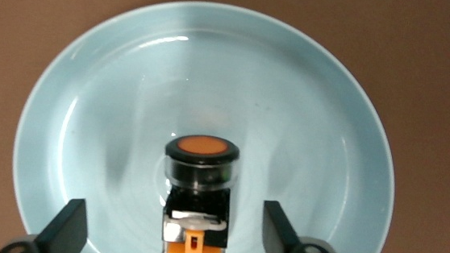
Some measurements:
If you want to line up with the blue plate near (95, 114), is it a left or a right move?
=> Left, as far as I can tell.
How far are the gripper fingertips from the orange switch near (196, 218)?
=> The gap is 3.4 centimetres.
